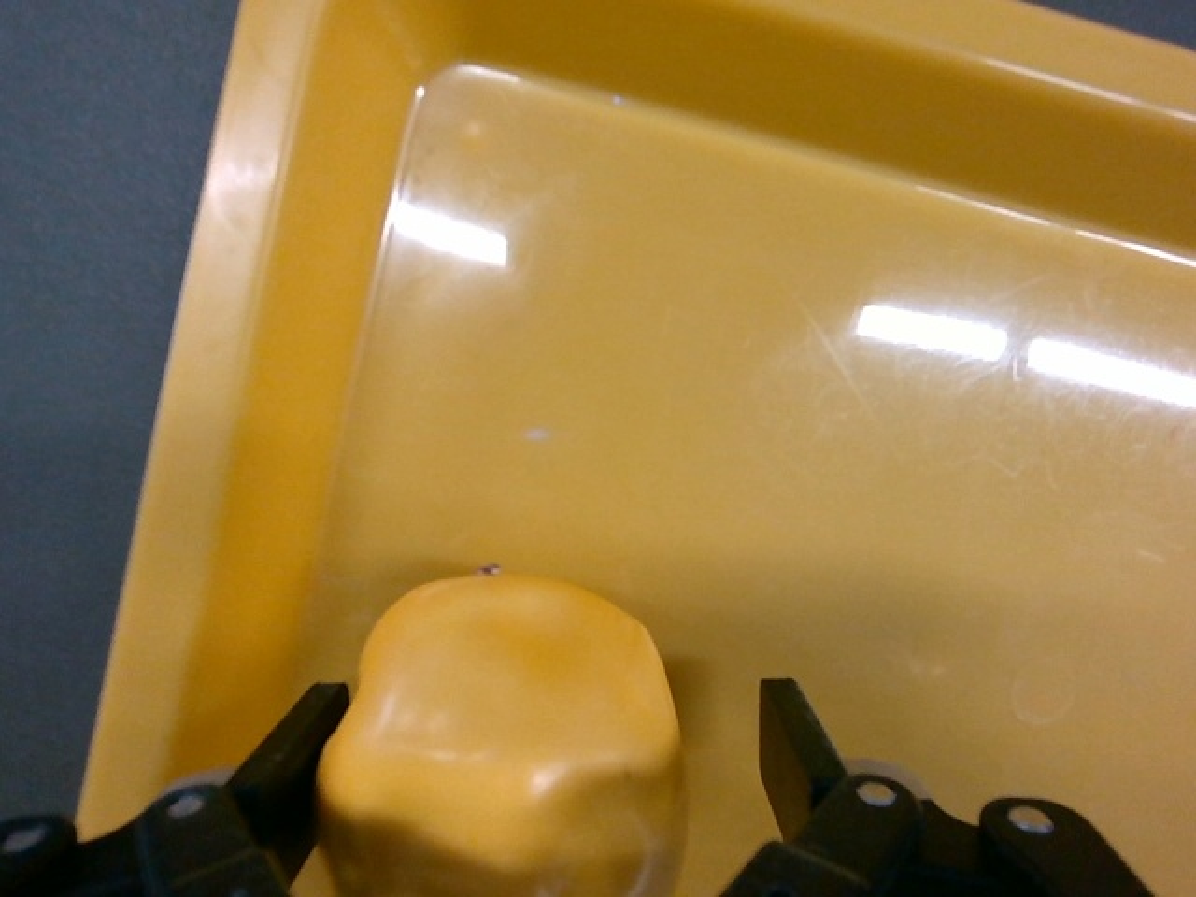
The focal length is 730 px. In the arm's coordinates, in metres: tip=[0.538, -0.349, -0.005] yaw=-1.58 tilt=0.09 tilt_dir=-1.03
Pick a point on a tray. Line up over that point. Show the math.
Tray: pixel (767, 322)
Going straight down, the gripper lands at: (558, 730)
Offset right in the image: about 0.050 m
Offset up in the image: about 0.091 m
Image right, in the arm's axes = (cos(yaw), sin(yaw)) = (cos(-1.58), sin(-1.58)) = (-0.009, -1.000)
Image up, in the arm's axes = (-sin(yaw), cos(yaw)) = (1.000, -0.009)
Move = offset right * image right + offset up * image up = 0.050 * (-0.009, -1.000) + 0.091 * (1.000, -0.009) = (0.091, -0.051) m
Goal = tip + move = (0.538, -0.349) + (0.091, -0.051) = (0.629, -0.400) m
Length of the move = sqrt(0.091^2 + (-0.051)^2) = 0.104 m
Lined up before moving (within 0.02 m)? 0.104 >= 0.02, so no
